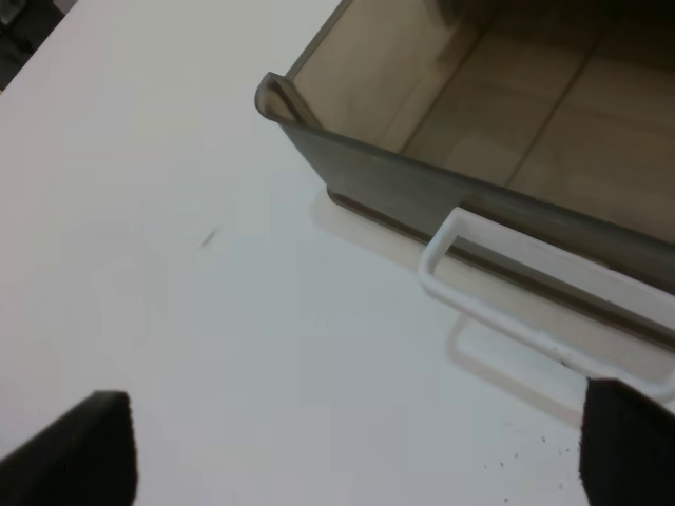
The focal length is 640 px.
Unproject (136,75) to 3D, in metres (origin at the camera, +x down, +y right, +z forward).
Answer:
(-0.131, -0.149, 0.476)

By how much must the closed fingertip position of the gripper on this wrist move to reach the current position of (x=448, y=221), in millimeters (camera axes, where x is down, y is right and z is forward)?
(-42, 40, 130)

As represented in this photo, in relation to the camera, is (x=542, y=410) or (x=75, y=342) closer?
(x=542, y=410)

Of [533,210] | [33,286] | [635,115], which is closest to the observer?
[533,210]

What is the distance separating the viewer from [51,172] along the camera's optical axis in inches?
18.33

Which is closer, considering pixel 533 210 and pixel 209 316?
pixel 533 210

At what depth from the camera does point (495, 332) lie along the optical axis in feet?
0.947

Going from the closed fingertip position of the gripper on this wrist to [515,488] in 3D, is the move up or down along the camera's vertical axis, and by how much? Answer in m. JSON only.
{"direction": "down", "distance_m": 0.064}

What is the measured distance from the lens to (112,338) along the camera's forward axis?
375mm

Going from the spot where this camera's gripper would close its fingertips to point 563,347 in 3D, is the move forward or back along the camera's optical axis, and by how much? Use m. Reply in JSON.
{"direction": "forward", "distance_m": 0.123}

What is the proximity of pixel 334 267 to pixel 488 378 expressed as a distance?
0.326 feet

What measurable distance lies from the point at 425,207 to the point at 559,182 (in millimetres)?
77

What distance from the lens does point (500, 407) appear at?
27.4 cm

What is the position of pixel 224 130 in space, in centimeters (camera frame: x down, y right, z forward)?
(-8.0, -7.5, 41.4)

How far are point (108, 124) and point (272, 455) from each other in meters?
0.279

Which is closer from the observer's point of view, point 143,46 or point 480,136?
point 480,136

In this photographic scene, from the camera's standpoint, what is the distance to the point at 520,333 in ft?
0.803

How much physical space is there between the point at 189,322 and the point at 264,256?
0.182ft

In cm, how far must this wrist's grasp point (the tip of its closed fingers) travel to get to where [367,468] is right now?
17.8

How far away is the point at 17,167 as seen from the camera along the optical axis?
19.07 inches

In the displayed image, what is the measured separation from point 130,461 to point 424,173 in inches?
6.10

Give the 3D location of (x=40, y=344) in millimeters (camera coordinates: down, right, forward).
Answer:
(55, -183, 397)

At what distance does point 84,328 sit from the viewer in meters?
0.387

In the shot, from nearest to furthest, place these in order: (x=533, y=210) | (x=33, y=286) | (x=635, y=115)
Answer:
(x=533, y=210) < (x=635, y=115) < (x=33, y=286)

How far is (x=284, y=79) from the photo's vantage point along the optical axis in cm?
28.5

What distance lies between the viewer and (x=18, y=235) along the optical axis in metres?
0.450

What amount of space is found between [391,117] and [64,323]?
233mm
